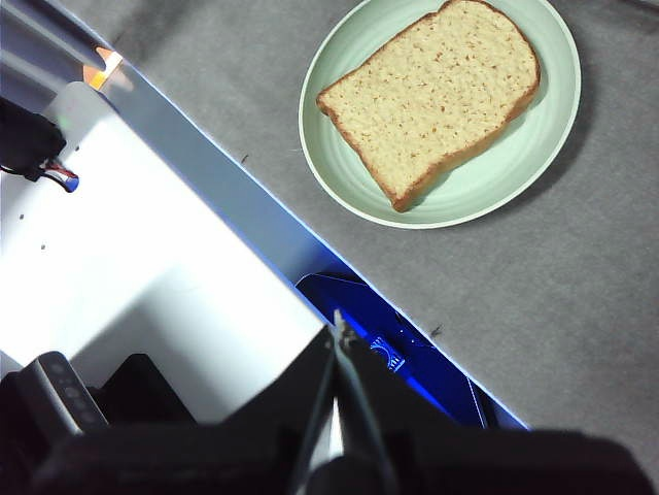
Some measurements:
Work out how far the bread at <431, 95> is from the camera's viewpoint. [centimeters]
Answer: 34 cm
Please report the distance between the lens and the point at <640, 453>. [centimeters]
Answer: 27 cm
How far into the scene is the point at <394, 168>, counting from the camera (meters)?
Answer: 0.33 m
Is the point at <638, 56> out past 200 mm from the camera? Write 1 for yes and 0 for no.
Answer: 1
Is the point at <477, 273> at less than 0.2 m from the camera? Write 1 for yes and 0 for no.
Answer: 0
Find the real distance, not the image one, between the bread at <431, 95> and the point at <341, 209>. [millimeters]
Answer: 108 mm
